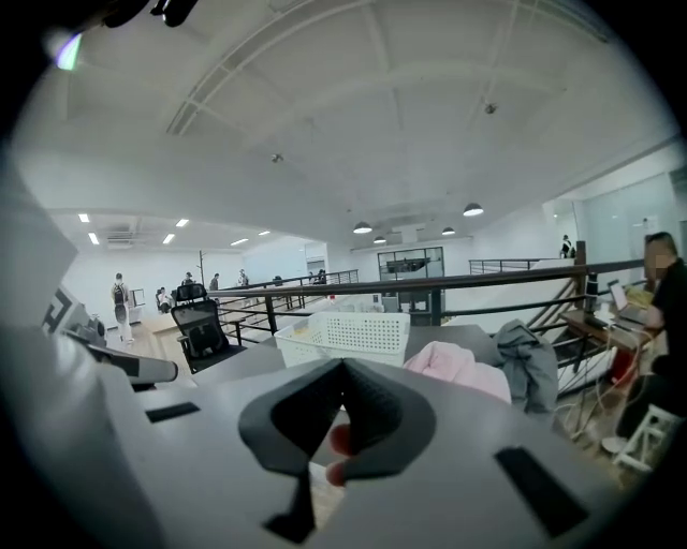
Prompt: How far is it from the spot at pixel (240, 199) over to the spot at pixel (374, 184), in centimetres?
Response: About 331 centimetres.

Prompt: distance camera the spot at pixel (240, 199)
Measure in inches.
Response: About 99 inches.

